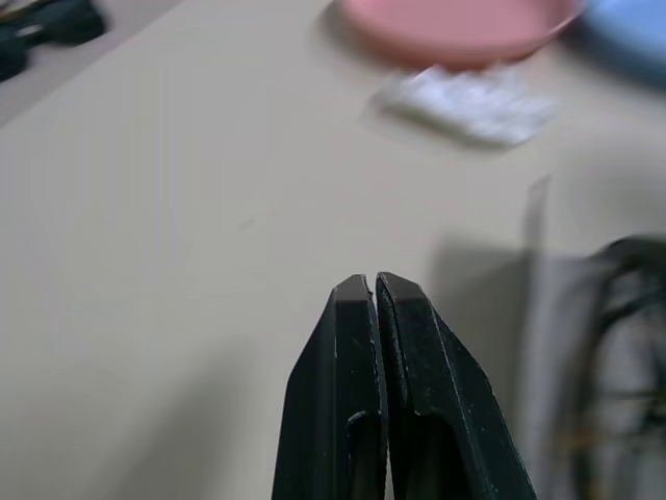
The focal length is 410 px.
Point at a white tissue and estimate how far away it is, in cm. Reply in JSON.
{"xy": [486, 104], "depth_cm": 24.7}
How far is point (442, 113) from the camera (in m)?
0.26
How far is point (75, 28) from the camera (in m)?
0.37
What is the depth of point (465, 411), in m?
0.06
